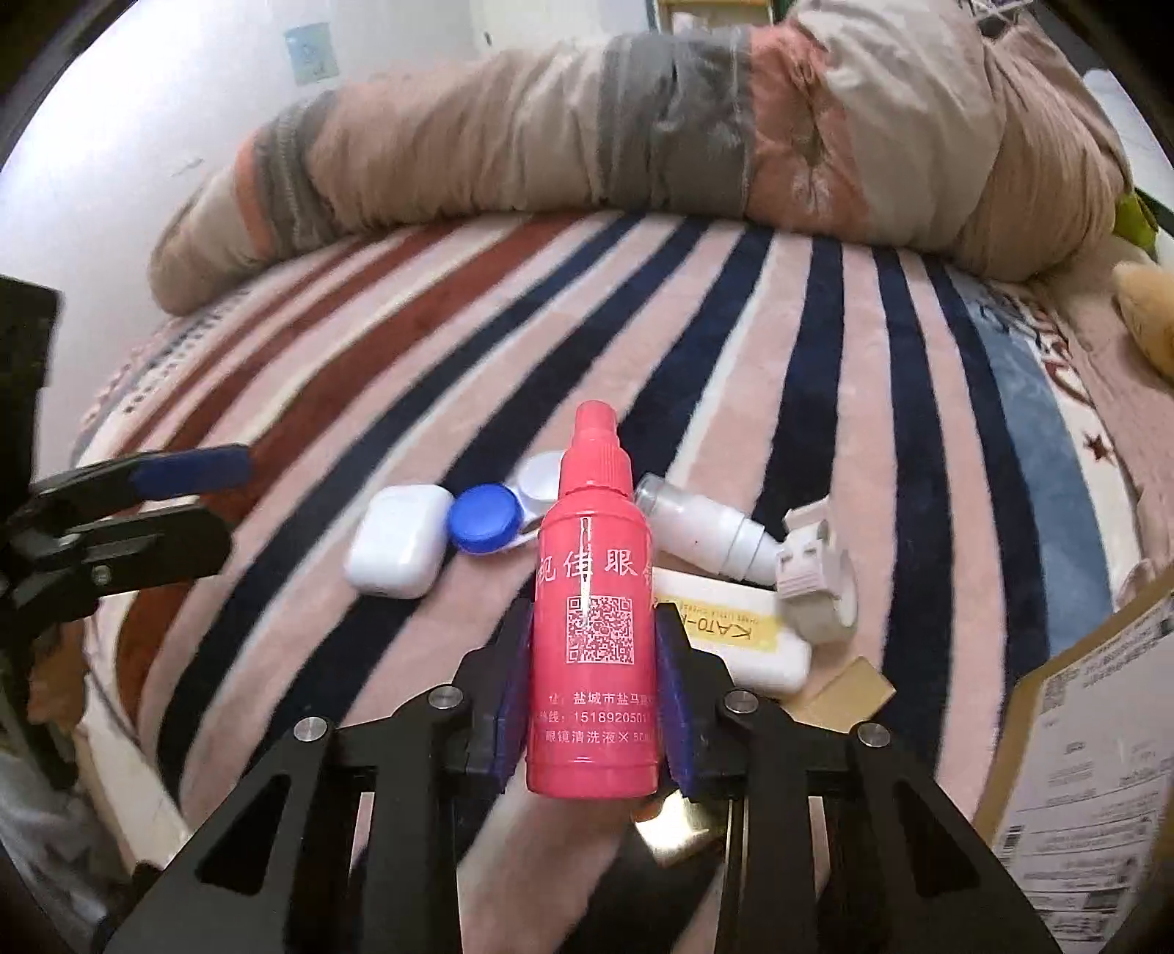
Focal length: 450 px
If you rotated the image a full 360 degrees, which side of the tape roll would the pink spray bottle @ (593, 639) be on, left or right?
Left.
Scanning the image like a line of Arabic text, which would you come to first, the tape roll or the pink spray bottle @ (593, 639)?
The tape roll.
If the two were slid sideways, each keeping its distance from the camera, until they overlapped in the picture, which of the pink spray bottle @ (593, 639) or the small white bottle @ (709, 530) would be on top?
The pink spray bottle.
